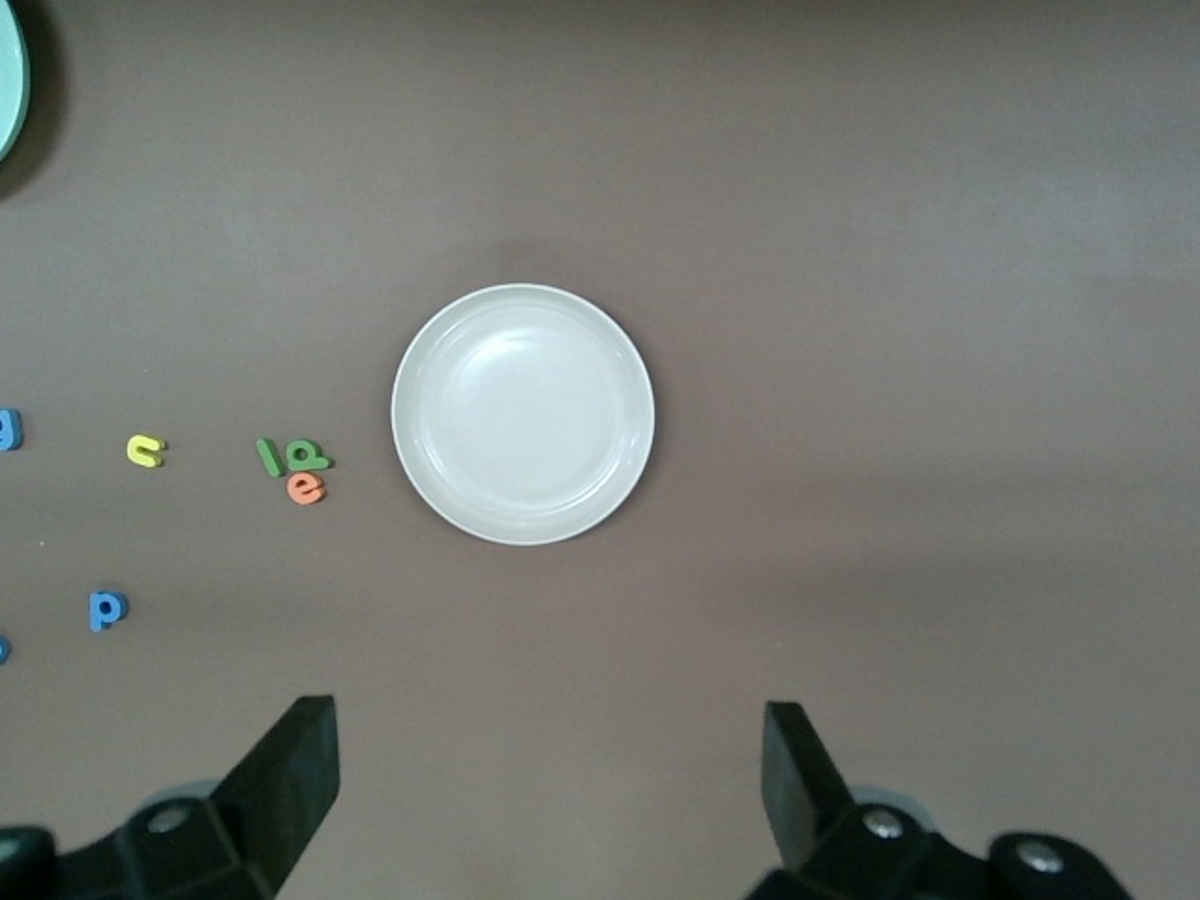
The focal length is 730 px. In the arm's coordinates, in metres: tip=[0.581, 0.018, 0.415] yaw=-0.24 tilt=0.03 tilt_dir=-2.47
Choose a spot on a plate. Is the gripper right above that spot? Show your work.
Plate: at (522, 398)
Spot straight below the gripper: (595, 455)
Offset right in the image ≈ -0.057 m
Offset up in the image ≈ 0.046 m
Image right, in the arm's axes = (cos(yaw), sin(yaw)) = (cos(-0.24), sin(-0.24)) = (0.971, -0.238)
Image up, in the arm's axes = (-sin(yaw), cos(yaw)) = (0.238, 0.971)
Move = offset right × image right + offset up × image up = -0.057 × (0.971, -0.238) + 0.046 × (0.238, 0.971) = (-0.044, 0.058) m
New position = tip + move = (0.581, 0.018) + (-0.044, 0.058) = (0.537, 0.076) m
Distance to move = √((-0.044)² + 0.058²) = 0.073 m
Lined up (within 0.02 m)? 0.073 ≥ 0.02, so no
